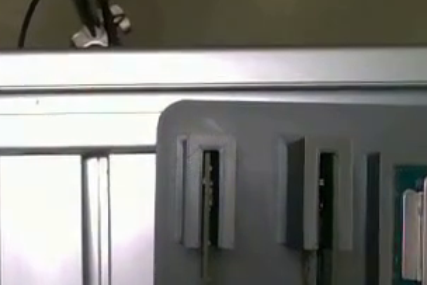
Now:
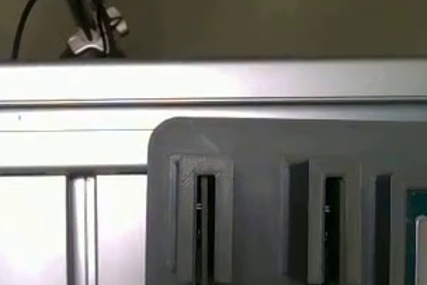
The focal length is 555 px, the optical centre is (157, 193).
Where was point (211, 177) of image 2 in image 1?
[215, 154]
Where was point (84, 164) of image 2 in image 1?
[98, 145]
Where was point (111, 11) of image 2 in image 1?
[114, 9]
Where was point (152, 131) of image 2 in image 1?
[160, 113]
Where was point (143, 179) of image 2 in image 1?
[152, 157]
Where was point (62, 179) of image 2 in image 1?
[77, 158]
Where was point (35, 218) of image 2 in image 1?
[52, 194]
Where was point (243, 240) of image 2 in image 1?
[244, 214]
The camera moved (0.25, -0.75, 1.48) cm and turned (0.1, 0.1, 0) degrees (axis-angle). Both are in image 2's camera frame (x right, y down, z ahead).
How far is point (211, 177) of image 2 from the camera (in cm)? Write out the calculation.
In image 1: (215, 154)
Lens distortion: small
Corrected for the turn = (215, 154) rotated by (-0.1, -0.1, 0) degrees = (214, 155)
Parallax in y = 155 − 177 = -22 px
Pixels from centre = 155 − 193 = -38 px
Depth = (focal length × move down − pixels from centre × move ahead) / parallax = (555 × (-0.75) − (-38) × 1.48) / (-22) = (-416.25 − (-56.24)) / (-22) = -360.01 / (-22) = 16.4 cm
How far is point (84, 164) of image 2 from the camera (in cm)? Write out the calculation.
In image 1: (98, 145)
Lens distortion: small
Corrected for the turn = (98, 145) rotated by (-0.1, -0.1, 0) degrees = (97, 146)
Parallax in y = 146 − 164 = -18 px
Pixels from centre = 146 − 193 = -47 px
Depth = (focal length × move down − pixels from centre × move ahead) / parallax = (555 × (-0.75) − (-47) × 1.48) / (-18) = (-416.25 − (-69.56)) / (-18) = -346.69 / (-18) = 19.3 cm
